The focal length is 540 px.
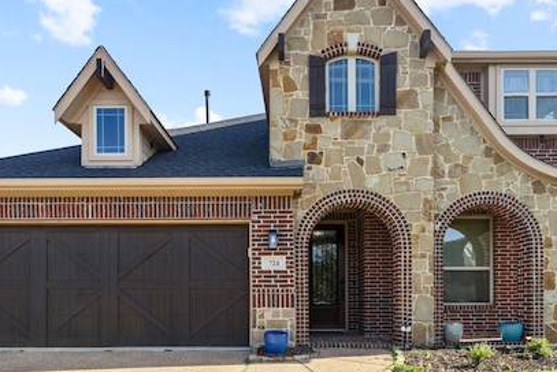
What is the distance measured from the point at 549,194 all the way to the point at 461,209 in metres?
1.79

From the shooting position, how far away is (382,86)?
1039 cm

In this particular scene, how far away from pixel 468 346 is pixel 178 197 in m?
6.03

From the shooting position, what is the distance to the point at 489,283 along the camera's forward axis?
11.7 m

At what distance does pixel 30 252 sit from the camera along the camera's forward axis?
33.1ft

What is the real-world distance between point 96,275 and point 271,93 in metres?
4.72

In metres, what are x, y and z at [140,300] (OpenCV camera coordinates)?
(-2.54, 2.09, 10.04)

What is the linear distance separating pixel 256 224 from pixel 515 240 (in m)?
5.52

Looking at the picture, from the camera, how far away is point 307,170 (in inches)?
407

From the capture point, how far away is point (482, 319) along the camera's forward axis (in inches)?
455

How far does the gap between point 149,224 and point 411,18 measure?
629 centimetres

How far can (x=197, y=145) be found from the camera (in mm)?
11936

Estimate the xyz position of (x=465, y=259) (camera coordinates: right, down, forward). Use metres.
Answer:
(4.05, 1.58, 11.82)

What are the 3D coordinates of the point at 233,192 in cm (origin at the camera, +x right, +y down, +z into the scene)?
(-82, 11, 985)

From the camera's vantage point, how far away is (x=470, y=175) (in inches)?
419

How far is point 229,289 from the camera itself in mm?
10061

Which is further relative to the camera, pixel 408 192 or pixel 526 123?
pixel 526 123

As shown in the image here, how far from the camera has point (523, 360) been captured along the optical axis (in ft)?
28.7

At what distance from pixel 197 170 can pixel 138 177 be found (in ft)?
3.50

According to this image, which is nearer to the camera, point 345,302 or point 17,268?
point 17,268
